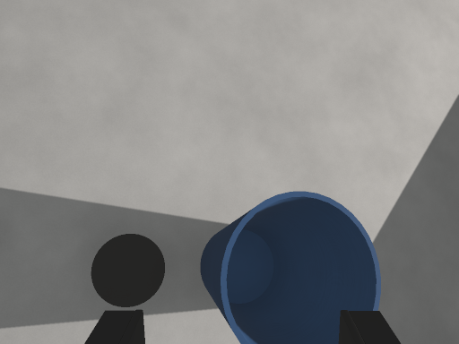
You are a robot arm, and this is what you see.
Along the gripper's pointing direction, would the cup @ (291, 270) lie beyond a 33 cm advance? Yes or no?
no
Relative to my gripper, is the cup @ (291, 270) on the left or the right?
right
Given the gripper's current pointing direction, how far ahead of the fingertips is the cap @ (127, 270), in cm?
around 12.7 cm
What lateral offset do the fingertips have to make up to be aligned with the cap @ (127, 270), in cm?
left 7.5 cm
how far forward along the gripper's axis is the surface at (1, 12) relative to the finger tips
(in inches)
around 7.7 in
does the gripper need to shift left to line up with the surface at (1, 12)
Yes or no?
yes
